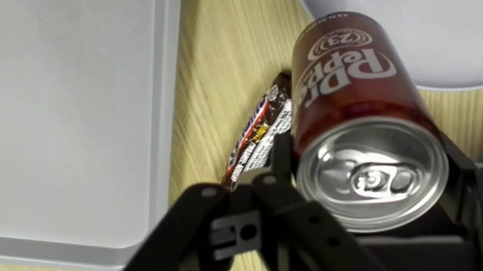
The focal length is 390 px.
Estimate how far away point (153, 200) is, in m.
0.35
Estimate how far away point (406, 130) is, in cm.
13.2
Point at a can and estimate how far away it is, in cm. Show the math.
Position in the image: (372, 171)
Edge pixels: (296, 156), (417, 91)
Size in pixels = sqrt((417 - 296)**2 + (156 - 91)**2) = 137 px
Real size ~ 5.3 cm
Depth = focal length * real size / size in pixels = 390 * 5.3 / 137 = 15.1 cm
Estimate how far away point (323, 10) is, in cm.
26.1
